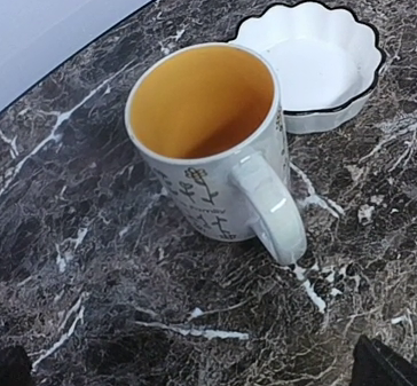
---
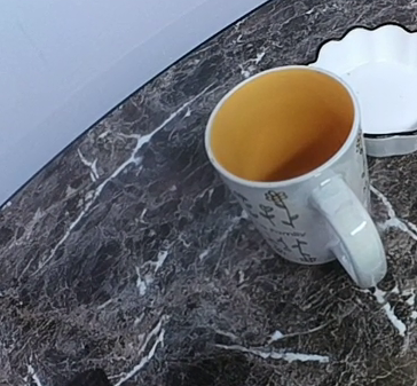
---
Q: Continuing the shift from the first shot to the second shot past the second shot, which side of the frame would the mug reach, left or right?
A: right
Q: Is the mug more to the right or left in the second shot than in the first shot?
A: right
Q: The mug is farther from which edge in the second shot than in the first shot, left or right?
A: left
